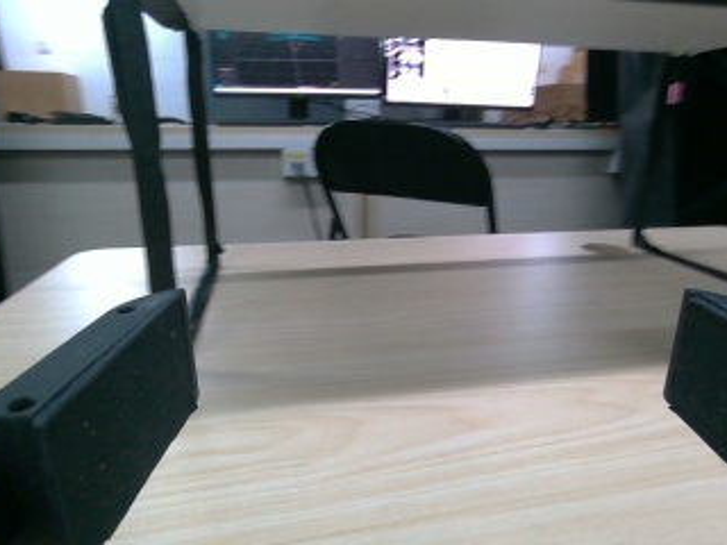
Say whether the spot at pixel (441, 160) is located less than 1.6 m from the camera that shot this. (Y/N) Y
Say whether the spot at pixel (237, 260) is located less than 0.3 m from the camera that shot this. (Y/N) N
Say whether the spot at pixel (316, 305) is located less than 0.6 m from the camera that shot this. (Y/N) Y
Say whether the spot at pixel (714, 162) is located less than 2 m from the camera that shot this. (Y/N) Y
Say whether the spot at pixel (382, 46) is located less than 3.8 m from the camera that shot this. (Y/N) Y
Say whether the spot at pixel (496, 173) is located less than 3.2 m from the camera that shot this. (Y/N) Y
